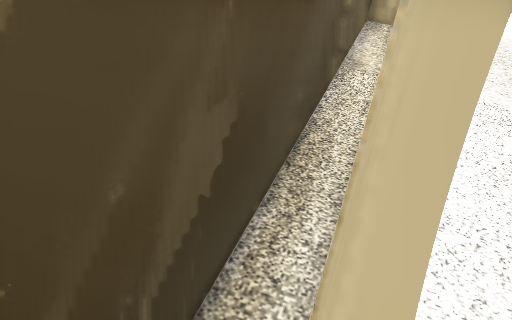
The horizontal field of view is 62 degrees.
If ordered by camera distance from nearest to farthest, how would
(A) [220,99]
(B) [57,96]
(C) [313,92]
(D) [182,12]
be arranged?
(B) [57,96] → (D) [182,12] → (A) [220,99] → (C) [313,92]

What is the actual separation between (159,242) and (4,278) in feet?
0.677

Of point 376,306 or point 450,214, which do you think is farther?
point 450,214

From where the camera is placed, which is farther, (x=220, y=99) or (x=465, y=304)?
(x=465, y=304)

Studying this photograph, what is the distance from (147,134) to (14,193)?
0.135 metres

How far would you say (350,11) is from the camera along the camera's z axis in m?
1.633

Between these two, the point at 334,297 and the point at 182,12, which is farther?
the point at 182,12

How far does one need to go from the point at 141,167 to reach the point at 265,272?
0.457 meters

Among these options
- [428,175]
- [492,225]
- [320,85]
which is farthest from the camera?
[320,85]

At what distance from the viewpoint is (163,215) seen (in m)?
0.429

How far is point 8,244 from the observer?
0.233m

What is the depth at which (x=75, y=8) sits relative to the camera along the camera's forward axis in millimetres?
232

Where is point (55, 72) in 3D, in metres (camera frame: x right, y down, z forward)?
(-0.110, -0.048, 0.231)

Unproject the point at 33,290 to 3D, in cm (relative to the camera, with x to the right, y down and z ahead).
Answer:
(-13.9, 8.2, 26.4)

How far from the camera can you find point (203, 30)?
0.399 m

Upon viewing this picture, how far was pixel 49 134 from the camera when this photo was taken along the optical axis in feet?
0.787

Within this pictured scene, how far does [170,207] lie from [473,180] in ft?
3.172

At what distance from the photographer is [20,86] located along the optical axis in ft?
0.692

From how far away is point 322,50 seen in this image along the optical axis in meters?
1.195

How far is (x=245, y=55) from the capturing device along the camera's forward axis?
0.541 m

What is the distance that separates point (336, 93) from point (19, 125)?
4.690ft

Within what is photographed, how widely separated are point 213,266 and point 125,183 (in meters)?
0.379

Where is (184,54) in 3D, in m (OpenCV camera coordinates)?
(-0.063, -0.094, 0.375)
